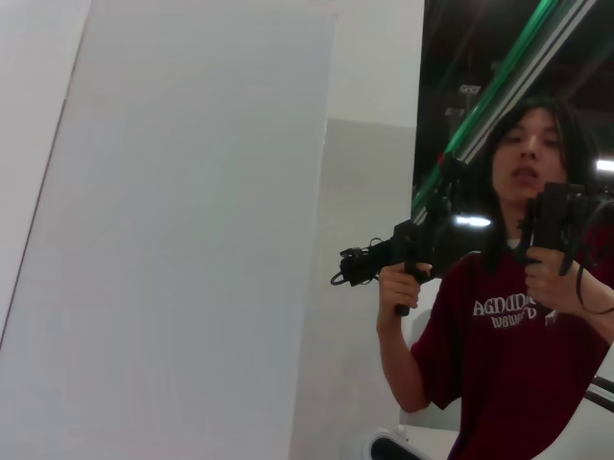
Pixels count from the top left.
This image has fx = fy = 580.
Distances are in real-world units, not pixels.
### Pixel (87, 94) and pixel (322, 262): distance? A rough figure will do.
43 inches

### Which object lies further away from the lens, pixel (100, 191) or pixel (510, 334)?
pixel (510, 334)

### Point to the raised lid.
no raised lid in view

### How far away does the dark red shirt located at (508, 326) sit from the point where this was shot? A rough figure will do.
41 inches

